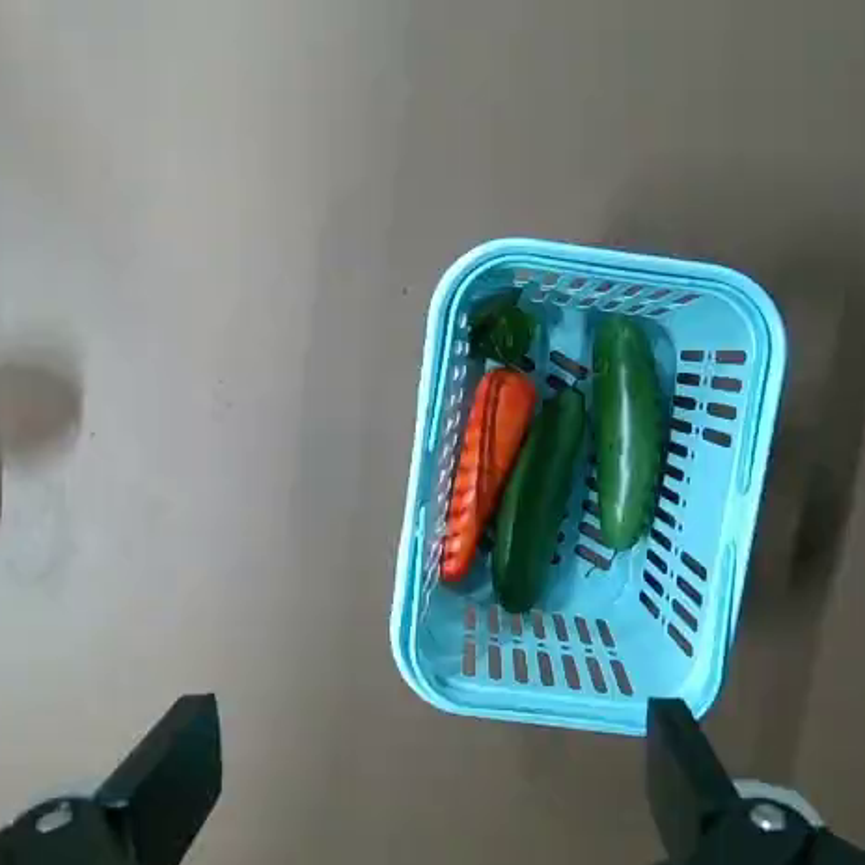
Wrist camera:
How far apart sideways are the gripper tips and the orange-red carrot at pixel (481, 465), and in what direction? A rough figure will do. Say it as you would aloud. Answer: Right: ten millimetres.
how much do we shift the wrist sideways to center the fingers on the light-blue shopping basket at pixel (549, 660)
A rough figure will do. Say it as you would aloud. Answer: Right: fifty-five millimetres.
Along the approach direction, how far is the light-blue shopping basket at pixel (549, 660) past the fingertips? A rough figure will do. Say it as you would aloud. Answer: Three hundred eighteen millimetres.
